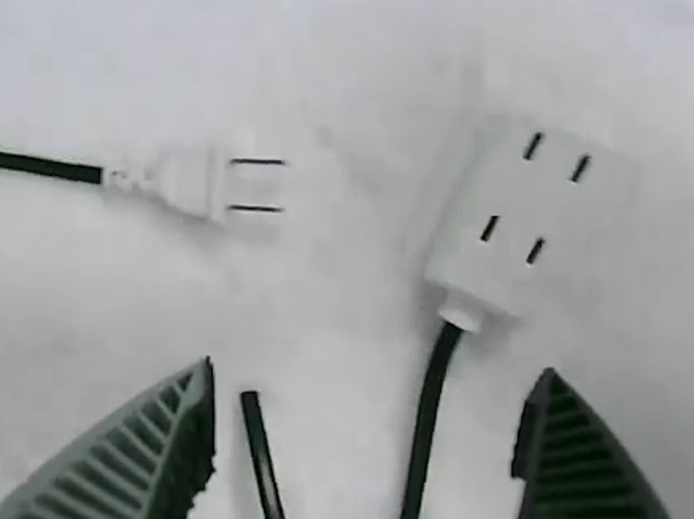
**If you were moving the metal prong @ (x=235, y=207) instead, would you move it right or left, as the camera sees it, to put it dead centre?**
right

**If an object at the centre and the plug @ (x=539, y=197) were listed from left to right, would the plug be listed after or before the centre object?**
after

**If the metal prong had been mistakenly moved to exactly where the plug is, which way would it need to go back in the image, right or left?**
left

